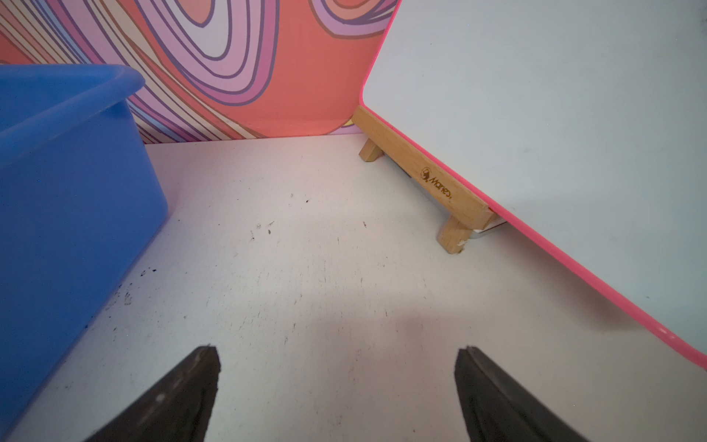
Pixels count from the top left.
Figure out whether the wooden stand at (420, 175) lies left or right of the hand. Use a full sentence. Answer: The wooden stand at (420, 175) is positioned to the gripper's right.
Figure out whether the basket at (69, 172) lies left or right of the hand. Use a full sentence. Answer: The basket at (69, 172) is positioned to the gripper's left.
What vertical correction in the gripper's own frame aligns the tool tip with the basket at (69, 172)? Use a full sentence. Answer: The gripper's vertical error to the basket at (69, 172), expressed in its own frame, is 4.4 centimetres up.
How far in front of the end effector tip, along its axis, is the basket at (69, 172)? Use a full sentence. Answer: The basket at (69, 172) lies ahead of the gripper tips, along the gripper axis, by 8.6 centimetres.
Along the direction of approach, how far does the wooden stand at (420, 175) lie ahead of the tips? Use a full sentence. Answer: Looking down the gripper's axis, the fingertips are behind the wooden stand at (420, 175) by 15.2 centimetres.
